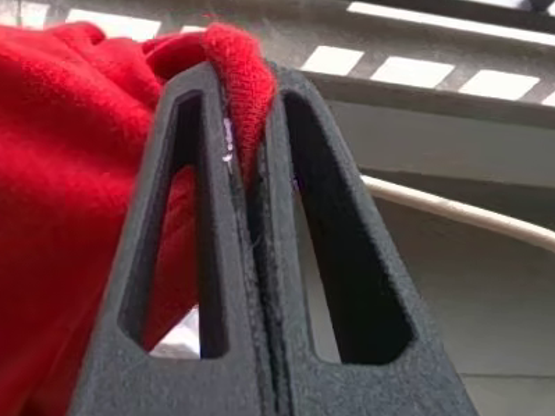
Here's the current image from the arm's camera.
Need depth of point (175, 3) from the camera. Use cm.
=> 88.8 centimeters.
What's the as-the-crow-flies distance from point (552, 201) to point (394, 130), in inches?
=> 13.9 inches.
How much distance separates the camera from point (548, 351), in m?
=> 1.252 meters.
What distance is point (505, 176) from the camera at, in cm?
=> 122.3 centimeters.
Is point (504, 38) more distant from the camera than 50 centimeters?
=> Yep.
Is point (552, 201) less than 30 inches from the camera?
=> Nope.
